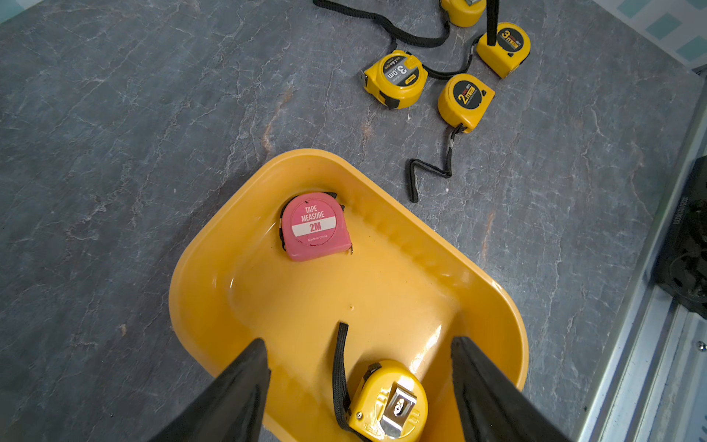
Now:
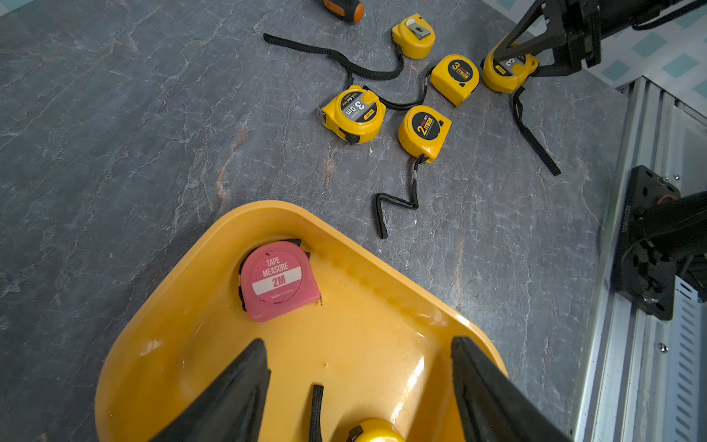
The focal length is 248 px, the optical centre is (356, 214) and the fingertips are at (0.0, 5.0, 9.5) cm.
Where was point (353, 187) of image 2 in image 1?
[388, 151]
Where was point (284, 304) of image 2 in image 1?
[319, 248]
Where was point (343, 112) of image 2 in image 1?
[385, 75]
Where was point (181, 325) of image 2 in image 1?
[230, 256]
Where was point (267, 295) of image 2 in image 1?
[305, 238]
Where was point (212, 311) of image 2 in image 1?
[256, 247]
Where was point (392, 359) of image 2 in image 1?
[413, 311]
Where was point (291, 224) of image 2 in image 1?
[331, 176]
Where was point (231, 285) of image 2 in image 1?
[273, 227]
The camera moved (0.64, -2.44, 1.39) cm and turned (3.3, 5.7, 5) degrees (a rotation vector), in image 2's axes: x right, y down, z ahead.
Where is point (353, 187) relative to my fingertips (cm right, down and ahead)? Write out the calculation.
Match in image 1: (388, 151)
Lens distortion: small, but non-square pixels can throw off triangulation
Depth ≈ 27.6 cm
Right of the camera ≈ -0.3 cm
Down from the camera ≈ -2.8 cm
Offset = (right, down, depth) - fingertips = (-0.3, -2.8, 27.6) - (0.0, 5.0, 9.5) = (-0.3, -7.8, 18.1) cm
If I closed now, would that point be between the fingertips? no
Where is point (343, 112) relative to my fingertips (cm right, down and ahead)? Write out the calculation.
Match in image 1: (385, 75)
Lens distortion: small, but non-square pixels can throw off triangulation
Depth ≈ 26.7 cm
Right of the camera ≈ -1.4 cm
Down from the camera ≈ -10.2 cm
Offset = (right, down, depth) - fingertips = (-1.4, -10.2, 26.7) - (0.0, 5.0, 9.5) = (-1.4, -15.2, 17.2) cm
If I closed now, would that point be between the fingertips? no
